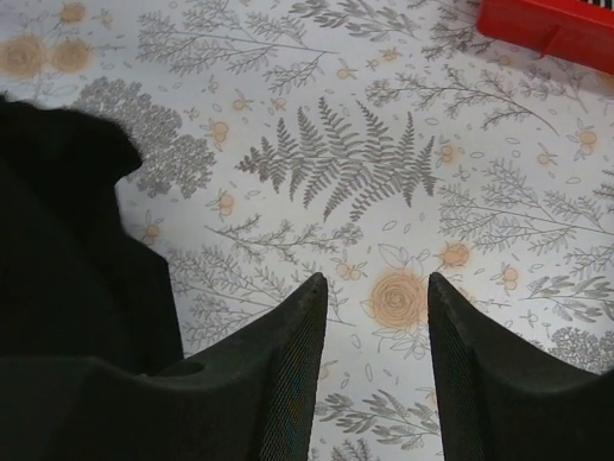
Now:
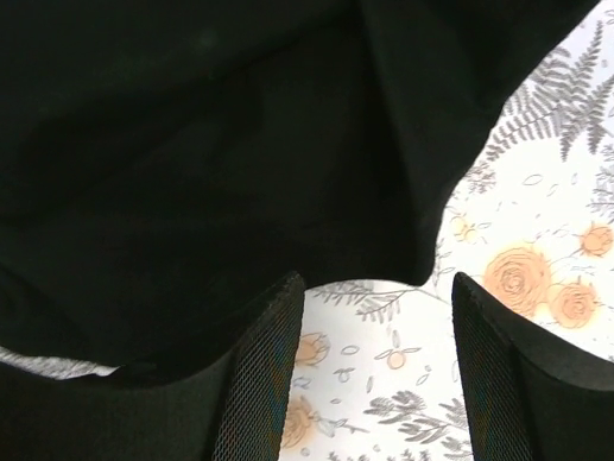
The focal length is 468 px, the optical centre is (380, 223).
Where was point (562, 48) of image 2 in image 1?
[385, 136]
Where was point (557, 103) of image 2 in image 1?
[393, 171]
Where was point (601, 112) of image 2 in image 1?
[429, 167]
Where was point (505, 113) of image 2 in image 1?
[357, 188]
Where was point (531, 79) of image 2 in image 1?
[369, 162]
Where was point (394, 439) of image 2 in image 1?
[335, 432]
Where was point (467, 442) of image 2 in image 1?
[394, 428]
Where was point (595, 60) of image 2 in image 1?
[413, 135]
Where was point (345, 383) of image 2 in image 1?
hidden
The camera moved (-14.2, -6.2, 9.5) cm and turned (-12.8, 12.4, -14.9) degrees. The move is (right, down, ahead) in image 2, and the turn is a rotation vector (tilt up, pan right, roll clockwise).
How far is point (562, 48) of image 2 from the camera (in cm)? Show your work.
Same point in image 1: (385, 136)
Lens distortion: small
Corrected for the turn = (385, 136) rotated by (12.8, -12.4, 14.9) degrees = (319, 10)
Shift in x = 319 - 562 = -243 px
Pixels from centre = 319 - 380 = -61 px
Depth = (focal length * move right - pixels from centre * move ahead) / shift = (468 * (-14.2) - (-61) * 9.5) / (-243) = (-6645.6 - (-579.5)) / (-243) = -6066.1 / (-243) = 25.0 cm
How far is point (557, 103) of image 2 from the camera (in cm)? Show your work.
Same point in image 1: (393, 171)
Lens distortion: small
Corrected for the turn = (393, 171) rotated by (12.8, -12.4, 14.9) degrees = (318, 52)
Shift in x = 318 - 557 = -239 px
Pixels from centre = 318 - 380 = -62 px
Depth = (focal length * move right - pixels from centre * move ahead) / shift = (468 * (-14.2) - (-62) * 9.5) / (-239) = (-6645.6 - (-589)) / (-239) = -6056.6 / (-239) = 25.3 cm
